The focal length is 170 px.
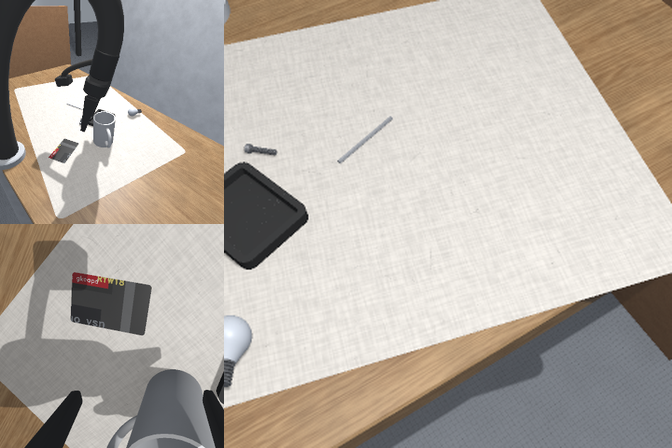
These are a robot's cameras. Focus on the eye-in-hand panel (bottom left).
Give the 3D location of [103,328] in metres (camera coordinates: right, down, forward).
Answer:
(-0.006, -0.008, 0.204)

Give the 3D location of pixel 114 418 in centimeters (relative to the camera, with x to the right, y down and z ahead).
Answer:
(0.8, 10.6, 22.9)

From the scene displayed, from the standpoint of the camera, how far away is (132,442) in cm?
11.4

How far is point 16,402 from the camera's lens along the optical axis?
27.9 cm

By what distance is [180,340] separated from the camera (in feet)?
0.569

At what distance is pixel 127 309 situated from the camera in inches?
7.36

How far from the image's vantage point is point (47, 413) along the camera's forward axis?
0.264 m

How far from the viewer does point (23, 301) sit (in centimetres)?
23.2

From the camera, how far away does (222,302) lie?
149 mm

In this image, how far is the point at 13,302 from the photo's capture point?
0.779 feet

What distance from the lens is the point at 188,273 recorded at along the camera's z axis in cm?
15.6
